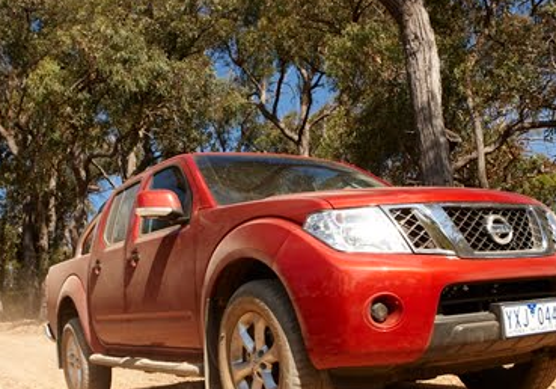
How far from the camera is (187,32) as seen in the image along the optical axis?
21.6m

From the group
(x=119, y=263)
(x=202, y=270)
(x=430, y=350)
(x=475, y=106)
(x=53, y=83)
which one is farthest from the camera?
(x=53, y=83)

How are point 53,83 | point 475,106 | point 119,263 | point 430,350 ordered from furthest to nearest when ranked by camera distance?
point 53,83
point 475,106
point 119,263
point 430,350

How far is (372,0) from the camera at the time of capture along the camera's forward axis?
66.8 feet

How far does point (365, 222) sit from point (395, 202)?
195mm

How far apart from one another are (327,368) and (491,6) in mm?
12746

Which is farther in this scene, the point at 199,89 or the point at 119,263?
the point at 199,89

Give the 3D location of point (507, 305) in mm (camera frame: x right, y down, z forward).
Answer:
(1103, 533, 3259)

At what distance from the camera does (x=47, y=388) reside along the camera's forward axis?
26.6 feet

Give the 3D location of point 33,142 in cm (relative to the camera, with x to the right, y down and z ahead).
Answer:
(-857, -182, 2427)

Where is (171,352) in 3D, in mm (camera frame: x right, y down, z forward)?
(-680, 1002, 4353)

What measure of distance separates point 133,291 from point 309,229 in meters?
1.91

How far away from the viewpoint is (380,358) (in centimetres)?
299

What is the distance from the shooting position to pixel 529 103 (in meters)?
13.1

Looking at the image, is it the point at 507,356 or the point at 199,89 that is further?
the point at 199,89

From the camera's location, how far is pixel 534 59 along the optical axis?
488 inches

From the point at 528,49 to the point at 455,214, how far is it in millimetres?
10193

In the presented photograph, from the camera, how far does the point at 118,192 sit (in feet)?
18.6

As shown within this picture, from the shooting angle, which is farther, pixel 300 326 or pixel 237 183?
pixel 237 183

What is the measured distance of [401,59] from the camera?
16.4 meters

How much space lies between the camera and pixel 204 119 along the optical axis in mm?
22729

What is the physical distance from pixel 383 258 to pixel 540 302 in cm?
97

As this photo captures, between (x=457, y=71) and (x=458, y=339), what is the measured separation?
38.1 ft
